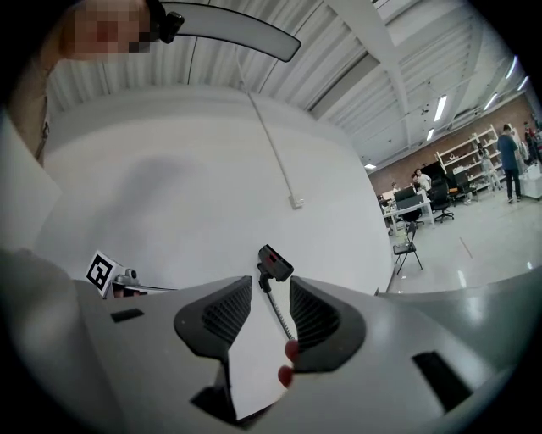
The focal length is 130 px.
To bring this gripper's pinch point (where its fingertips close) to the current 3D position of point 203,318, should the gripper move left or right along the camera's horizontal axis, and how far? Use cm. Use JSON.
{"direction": "left", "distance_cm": 2.5}

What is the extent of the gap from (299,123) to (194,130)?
3.670 feet

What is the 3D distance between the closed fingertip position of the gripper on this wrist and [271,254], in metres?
0.440

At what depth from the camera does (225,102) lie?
82.2cm

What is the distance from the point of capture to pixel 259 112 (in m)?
0.969

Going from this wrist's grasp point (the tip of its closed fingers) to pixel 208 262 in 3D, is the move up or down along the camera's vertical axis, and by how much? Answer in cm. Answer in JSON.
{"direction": "down", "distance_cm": 15.3}

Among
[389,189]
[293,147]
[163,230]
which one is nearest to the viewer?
[163,230]

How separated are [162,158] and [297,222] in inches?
33.62

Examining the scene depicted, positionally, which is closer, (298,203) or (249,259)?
(249,259)

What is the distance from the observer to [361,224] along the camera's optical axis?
127.9cm

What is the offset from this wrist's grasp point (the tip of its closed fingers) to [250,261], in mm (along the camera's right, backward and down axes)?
(-99, -492, 176)

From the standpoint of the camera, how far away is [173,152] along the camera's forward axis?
1.764ft

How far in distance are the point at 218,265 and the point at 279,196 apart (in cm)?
52.6

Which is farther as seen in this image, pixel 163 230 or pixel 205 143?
pixel 205 143

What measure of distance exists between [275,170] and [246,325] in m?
0.910

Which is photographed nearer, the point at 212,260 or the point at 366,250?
the point at 212,260

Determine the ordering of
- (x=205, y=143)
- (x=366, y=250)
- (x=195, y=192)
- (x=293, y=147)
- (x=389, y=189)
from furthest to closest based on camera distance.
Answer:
(x=389, y=189) > (x=366, y=250) > (x=293, y=147) > (x=205, y=143) > (x=195, y=192)

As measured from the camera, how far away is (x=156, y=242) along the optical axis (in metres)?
0.413

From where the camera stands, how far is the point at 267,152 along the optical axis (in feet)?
2.817

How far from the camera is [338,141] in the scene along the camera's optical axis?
5.514 ft

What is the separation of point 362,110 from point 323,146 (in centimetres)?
147.2

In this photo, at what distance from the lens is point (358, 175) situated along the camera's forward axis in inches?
65.97

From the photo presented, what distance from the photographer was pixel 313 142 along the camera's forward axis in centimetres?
124.6

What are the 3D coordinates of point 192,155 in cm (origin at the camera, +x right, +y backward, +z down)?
(-42.8, -58.9, -31.9)

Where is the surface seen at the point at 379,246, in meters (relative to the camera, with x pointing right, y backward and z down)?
(1.511, -1.456, 0.443)

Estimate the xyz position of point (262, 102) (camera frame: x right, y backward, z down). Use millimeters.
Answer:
(-92, -1051, -1131)

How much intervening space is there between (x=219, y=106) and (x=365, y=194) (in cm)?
202.6
